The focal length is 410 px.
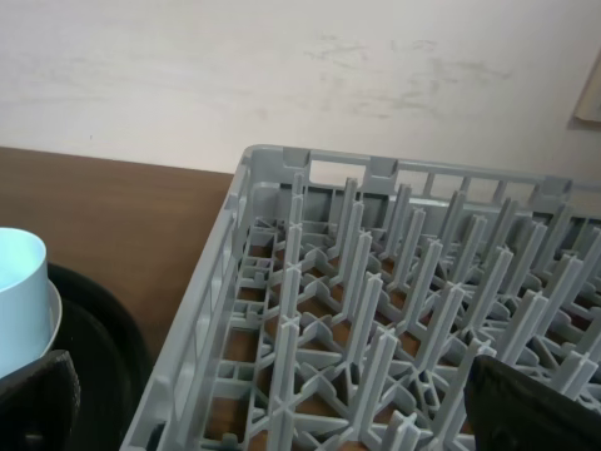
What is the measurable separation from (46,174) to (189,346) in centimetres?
48.8

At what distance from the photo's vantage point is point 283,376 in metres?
0.262

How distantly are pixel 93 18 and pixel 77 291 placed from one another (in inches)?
15.99

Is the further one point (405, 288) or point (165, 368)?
point (405, 288)

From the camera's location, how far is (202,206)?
531 mm

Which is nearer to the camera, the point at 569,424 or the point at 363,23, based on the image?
the point at 569,424

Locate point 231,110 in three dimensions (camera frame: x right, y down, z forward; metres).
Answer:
(-0.102, -0.167, 0.584)

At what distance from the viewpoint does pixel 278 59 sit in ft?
1.798

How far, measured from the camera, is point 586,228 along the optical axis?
446 millimetres

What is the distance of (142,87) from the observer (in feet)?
1.874

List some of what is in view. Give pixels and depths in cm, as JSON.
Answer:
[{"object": "round black tray", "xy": [110, 332], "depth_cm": 30.5}]

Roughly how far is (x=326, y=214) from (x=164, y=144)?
0.988 feet

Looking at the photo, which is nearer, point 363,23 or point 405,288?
point 405,288

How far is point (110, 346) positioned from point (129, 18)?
0.446 meters

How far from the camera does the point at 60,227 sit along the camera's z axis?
44.5cm

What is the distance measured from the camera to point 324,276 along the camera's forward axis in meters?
0.412

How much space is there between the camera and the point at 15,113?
597 mm

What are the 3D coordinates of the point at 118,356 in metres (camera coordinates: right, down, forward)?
(-0.135, 0.097, 0.290)
